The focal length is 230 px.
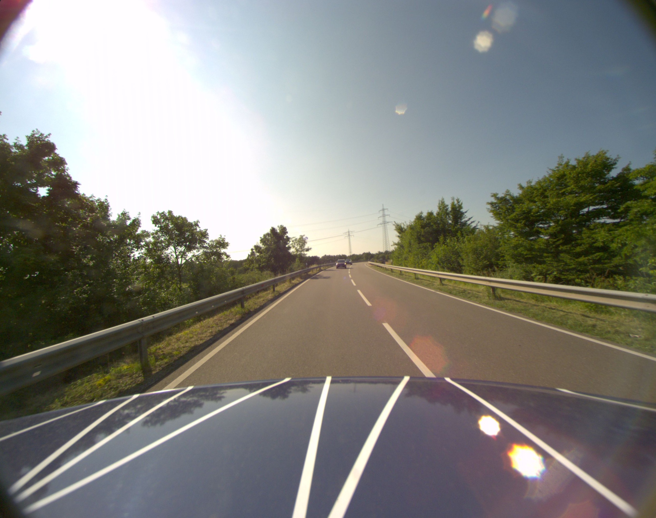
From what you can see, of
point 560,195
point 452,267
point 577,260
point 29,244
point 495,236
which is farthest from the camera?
point 452,267

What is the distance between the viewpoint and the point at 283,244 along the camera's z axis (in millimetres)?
25720

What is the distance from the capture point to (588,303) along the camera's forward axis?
4.78 m

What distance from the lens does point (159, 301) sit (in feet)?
21.6

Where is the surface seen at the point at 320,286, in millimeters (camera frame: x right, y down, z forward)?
(-529, 1550, 14394)

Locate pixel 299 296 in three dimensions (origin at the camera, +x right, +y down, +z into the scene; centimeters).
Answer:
(-141, 163, 1074)

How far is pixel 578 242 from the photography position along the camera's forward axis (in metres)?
9.37

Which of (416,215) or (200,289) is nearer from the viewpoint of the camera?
(200,289)

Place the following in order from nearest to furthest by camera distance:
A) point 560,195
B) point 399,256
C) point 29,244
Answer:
point 29,244
point 560,195
point 399,256

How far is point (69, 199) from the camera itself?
5.68m

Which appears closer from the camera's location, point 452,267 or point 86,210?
point 86,210

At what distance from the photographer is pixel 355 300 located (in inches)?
370

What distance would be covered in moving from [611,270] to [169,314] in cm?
1482

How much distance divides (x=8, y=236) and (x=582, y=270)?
15.9m

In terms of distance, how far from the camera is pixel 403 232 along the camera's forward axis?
3202 cm

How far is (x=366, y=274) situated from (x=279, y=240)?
9.21 metres

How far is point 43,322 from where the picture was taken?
441 centimetres

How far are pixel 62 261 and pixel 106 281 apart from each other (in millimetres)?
1331

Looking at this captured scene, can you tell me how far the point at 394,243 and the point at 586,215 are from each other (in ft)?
83.3

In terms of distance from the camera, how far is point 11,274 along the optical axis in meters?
4.36

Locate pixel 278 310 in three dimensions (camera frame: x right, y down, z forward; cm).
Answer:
(-174, 166, 779)

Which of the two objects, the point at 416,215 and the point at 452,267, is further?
the point at 416,215

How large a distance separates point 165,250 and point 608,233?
17.5 m
